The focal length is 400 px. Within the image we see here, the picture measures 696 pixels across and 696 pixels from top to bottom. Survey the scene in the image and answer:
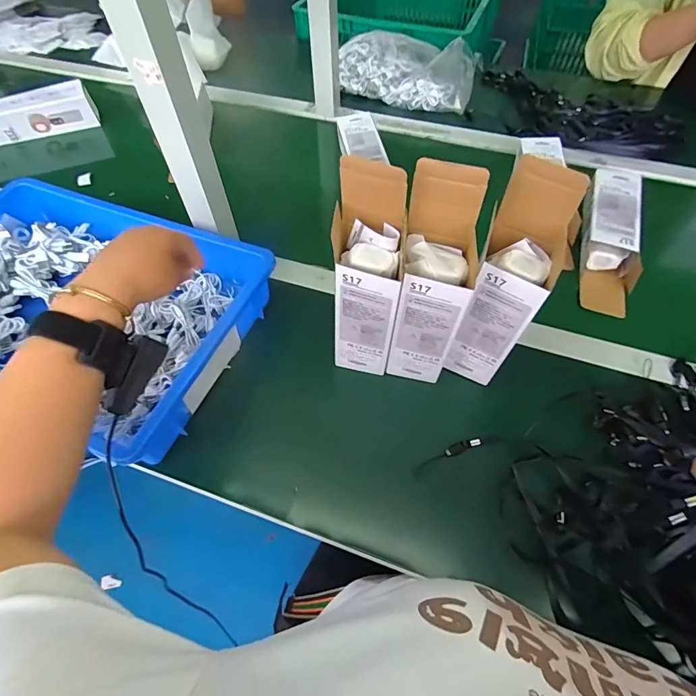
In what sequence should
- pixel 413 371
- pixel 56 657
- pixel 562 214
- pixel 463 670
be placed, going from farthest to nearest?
pixel 413 371
pixel 562 214
pixel 463 670
pixel 56 657

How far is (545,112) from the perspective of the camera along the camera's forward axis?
32.50 inches

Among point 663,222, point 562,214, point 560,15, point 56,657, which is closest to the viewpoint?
point 56,657

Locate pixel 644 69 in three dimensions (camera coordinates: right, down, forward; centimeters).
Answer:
(62.4, -58.6, 83.9)

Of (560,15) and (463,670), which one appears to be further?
(560,15)

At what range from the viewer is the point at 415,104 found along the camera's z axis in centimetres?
83.4

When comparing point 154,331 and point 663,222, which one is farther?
point 663,222

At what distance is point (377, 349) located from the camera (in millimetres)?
448

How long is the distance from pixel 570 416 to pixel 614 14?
3.071 feet

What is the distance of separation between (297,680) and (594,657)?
179 millimetres

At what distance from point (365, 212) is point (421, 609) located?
1.018ft

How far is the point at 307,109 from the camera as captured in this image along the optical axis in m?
0.849

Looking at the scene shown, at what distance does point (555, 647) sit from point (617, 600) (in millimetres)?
195

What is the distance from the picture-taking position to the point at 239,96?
86.3 centimetres

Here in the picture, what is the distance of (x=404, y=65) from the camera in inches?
32.83

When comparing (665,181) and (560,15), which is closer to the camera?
(665,181)

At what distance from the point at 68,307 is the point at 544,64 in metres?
1.801

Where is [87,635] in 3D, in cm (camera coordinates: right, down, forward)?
(-12.0, 13.3, 18.4)

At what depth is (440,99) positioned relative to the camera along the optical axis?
817mm

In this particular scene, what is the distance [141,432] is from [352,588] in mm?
310

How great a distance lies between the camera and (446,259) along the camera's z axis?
14.22 inches

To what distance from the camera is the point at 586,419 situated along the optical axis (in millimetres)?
461

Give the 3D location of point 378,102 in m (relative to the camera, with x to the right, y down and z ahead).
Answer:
(0.065, -0.532, 0.862)
